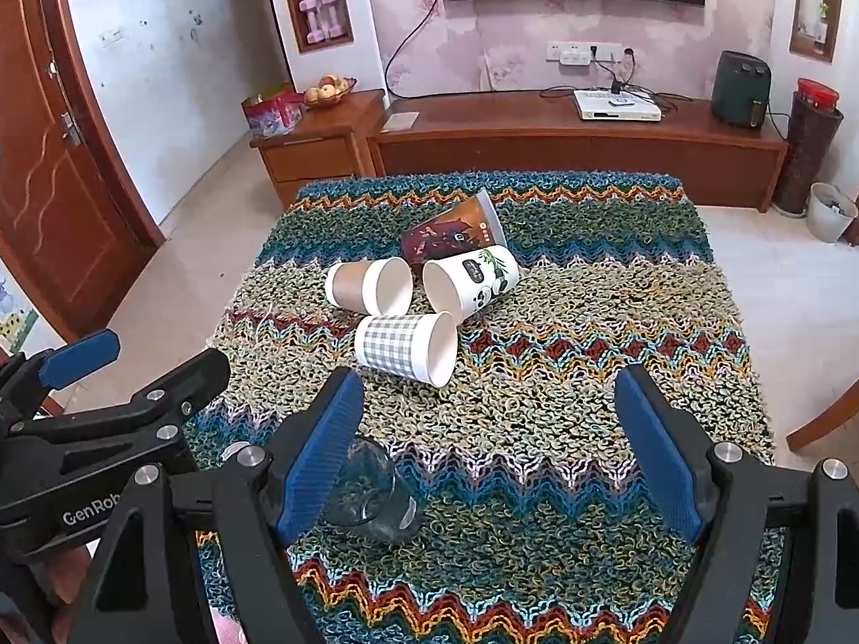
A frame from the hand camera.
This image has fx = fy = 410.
- The brown-sleeved paper cup at <471, 225> is the goal: which vertical direction on screen gets the white paper cup at <406, 346> there?
- up
- Compared with 12 cm, is the white paper cup at <406, 346> wider?
- nope
